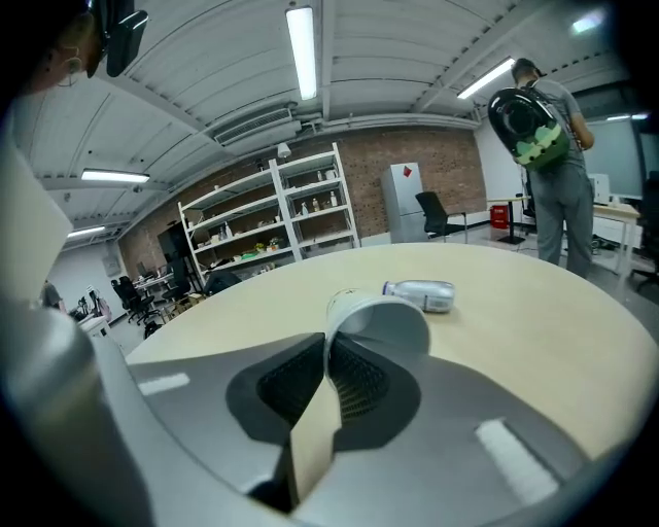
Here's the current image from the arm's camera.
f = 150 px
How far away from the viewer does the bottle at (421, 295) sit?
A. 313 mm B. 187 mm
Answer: B
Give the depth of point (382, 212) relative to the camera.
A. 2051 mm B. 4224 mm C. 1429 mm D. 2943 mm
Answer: D
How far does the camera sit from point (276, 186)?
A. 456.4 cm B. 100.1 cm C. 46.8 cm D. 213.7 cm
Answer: D
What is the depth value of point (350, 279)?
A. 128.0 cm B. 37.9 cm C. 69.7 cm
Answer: B
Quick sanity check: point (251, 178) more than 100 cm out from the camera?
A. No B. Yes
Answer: B
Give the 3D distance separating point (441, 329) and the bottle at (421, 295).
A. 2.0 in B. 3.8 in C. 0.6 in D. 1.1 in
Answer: A
